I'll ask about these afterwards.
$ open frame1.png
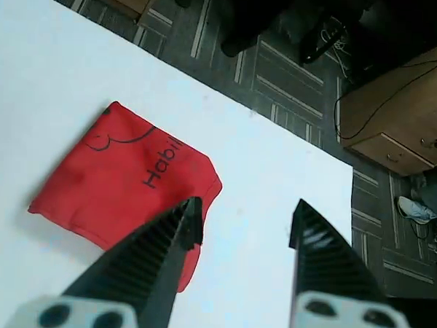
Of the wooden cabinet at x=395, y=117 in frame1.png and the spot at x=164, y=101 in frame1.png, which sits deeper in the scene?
The farther one is the wooden cabinet at x=395, y=117 in frame1.png.
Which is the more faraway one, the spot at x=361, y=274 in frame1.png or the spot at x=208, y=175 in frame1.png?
That would be the spot at x=208, y=175 in frame1.png.
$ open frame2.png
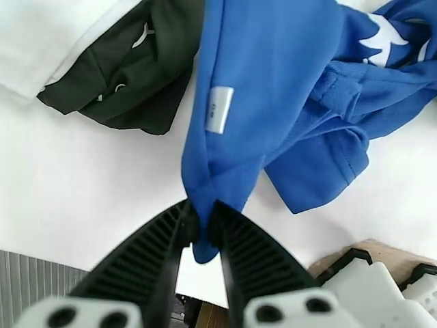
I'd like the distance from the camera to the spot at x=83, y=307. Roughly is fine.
Maybe 7 centimeters.
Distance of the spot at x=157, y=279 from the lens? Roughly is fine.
Close to 9 centimeters.
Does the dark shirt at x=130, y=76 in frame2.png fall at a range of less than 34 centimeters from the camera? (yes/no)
Yes.
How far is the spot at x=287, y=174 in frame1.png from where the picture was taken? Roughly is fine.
48 centimeters.
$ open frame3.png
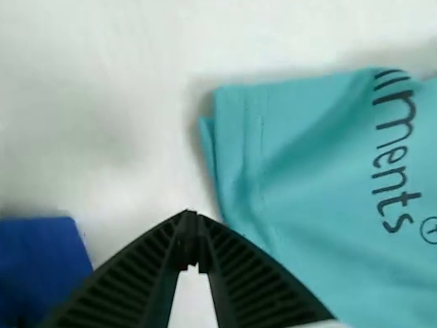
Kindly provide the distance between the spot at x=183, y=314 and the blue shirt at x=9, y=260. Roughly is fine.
Roughly 9 centimeters in a straight line.
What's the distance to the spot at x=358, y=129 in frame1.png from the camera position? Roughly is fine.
Roughly 170 centimeters.
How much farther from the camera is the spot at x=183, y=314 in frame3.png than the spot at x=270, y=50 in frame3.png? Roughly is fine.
Looks like 5 centimeters.
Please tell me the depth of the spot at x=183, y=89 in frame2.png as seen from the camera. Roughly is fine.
The camera is 24 centimeters from the spot at x=183, y=89 in frame2.png.
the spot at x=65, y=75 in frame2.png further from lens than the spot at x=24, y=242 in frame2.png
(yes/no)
No.
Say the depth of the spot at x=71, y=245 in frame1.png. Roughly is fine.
It's about 30 centimeters away.
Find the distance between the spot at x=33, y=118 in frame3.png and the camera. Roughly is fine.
The camera is 15 centimeters from the spot at x=33, y=118 in frame3.png.
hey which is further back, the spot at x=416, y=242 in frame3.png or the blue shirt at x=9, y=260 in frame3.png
It's the spot at x=416, y=242 in frame3.png.
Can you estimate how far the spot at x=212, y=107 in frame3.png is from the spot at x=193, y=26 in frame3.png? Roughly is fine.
I'd say 3 centimeters.
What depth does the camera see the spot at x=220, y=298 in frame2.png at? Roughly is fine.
Roughly 29 centimeters from the viewpoint.
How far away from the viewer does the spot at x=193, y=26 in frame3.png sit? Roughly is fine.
Estimated at 14 centimeters.
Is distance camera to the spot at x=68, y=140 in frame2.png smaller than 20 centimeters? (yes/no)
No.
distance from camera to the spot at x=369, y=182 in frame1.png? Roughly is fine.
The camera is 178 centimeters from the spot at x=369, y=182 in frame1.png.
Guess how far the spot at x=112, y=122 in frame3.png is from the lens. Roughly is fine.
About 15 centimeters from the camera.
